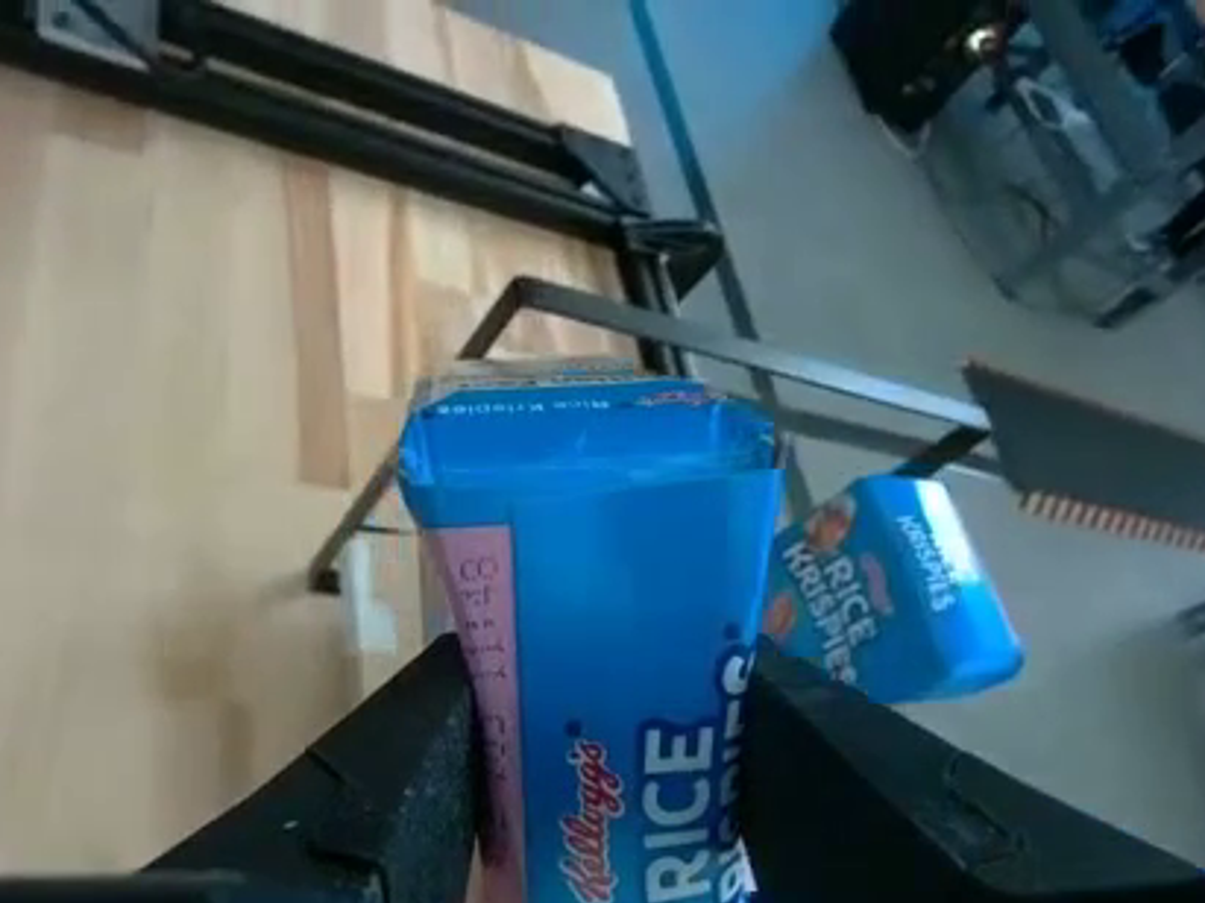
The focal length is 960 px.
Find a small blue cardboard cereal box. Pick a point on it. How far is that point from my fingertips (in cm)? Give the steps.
Where the fingertips would meet: at (625, 685), depth ≈ 10.9 cm
Small blue cardboard cereal box: at (886, 614), depth ≈ 31.1 cm
Forward = object depth - fingertip depth = 31.1 - 10.9 = 20.2 cm
Right of the fingertips ≈ 10.5 cm
Down from the fingertips ≈ 1.1 cm
Total distance = sqrt(forward^2 + right^2 + down^2) = sqrt(20.2^2 + 10.5^2 + 1.1^2) = 22.8 cm
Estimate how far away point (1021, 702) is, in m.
2.021
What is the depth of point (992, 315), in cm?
289.9
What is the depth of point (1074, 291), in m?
3.172
